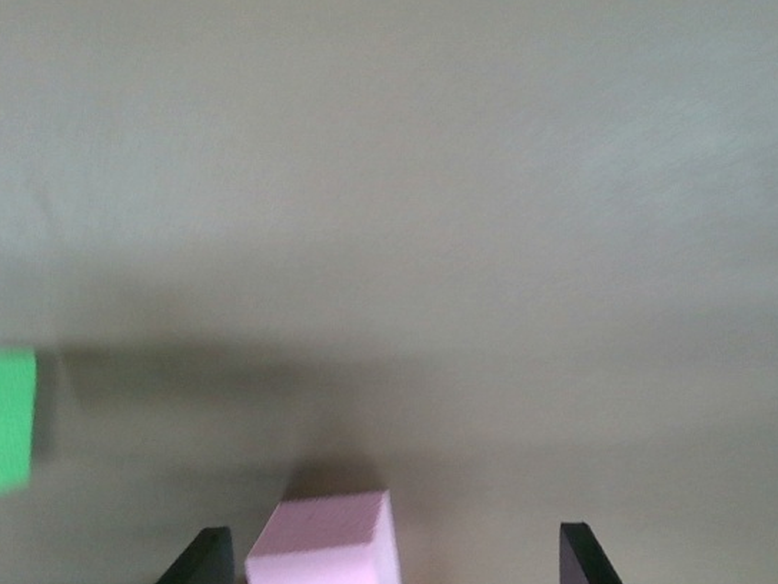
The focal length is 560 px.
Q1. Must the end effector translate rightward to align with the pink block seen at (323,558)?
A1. No

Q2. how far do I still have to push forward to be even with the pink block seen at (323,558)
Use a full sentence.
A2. The forward offset of the pink block seen at (323,558) from the gripper's fingertips along the tool axis is 2.6 inches.

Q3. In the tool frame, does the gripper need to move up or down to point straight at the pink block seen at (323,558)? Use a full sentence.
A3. To aim directly at the pink block seen at (323,558), the end effector must shift, in its own frame, down.

